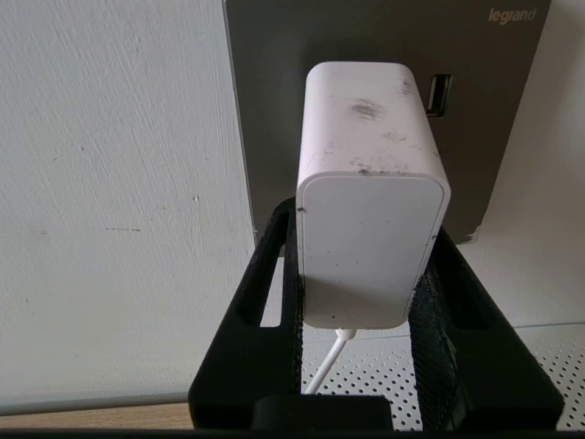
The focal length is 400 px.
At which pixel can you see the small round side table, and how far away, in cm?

I can't spot any small round side table.

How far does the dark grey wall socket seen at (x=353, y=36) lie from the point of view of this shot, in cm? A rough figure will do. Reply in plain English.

It's 11 centimetres away.

